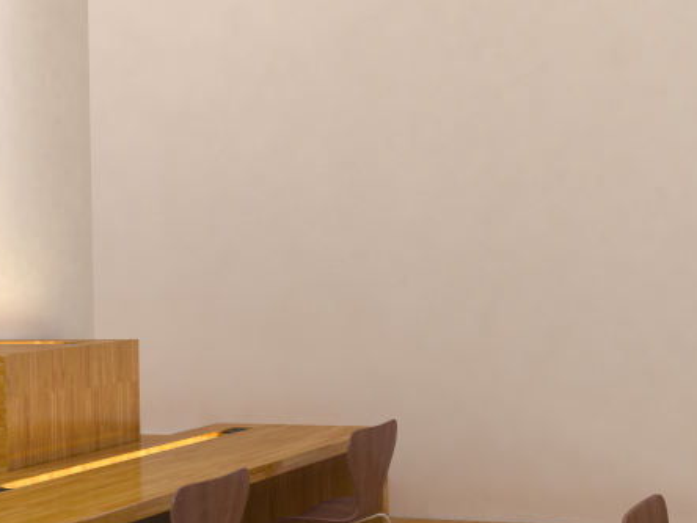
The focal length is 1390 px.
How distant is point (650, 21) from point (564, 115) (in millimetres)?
587

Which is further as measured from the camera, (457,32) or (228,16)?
(228,16)

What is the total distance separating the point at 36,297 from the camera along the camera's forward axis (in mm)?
5628

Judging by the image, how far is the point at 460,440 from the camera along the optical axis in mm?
6686

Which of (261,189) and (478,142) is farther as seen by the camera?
(261,189)

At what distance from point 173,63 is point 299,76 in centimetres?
75

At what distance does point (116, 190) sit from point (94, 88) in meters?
0.57

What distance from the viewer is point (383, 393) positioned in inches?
270

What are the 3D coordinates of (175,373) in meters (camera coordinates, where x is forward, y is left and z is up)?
(7.37, 0.90, -0.58)

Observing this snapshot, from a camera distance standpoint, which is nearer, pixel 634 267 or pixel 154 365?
pixel 634 267

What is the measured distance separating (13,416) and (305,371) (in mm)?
2508

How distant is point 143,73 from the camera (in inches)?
293

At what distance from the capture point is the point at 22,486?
4.47m

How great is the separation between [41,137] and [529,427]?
2595 millimetres

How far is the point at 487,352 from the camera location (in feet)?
21.7

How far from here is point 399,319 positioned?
682 centimetres

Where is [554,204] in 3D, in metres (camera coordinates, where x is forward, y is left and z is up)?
(6.47, -0.97, 0.26)

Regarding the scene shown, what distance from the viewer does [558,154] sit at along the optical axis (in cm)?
645

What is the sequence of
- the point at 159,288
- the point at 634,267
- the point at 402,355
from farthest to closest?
the point at 159,288, the point at 402,355, the point at 634,267

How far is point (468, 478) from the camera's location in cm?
667

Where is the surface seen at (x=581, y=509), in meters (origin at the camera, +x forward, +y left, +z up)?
(6.43, -1.08, -1.15)

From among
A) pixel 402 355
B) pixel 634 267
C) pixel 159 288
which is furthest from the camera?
pixel 159 288

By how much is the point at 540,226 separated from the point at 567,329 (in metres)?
0.49
